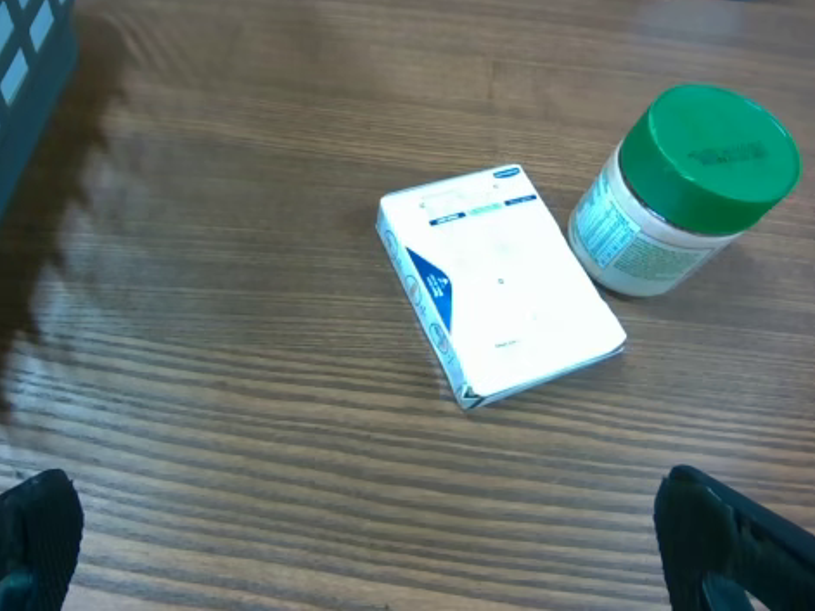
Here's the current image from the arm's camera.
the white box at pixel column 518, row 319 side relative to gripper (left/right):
Right
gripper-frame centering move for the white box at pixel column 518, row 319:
Right: 0.065 m, down: 0.045 m
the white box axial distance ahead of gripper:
0.150 m
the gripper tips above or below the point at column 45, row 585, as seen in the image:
Above
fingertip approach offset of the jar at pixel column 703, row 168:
0.151 m
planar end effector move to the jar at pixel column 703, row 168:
Right: 0.131 m, up: 0.022 m
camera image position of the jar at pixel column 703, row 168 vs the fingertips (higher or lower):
Higher
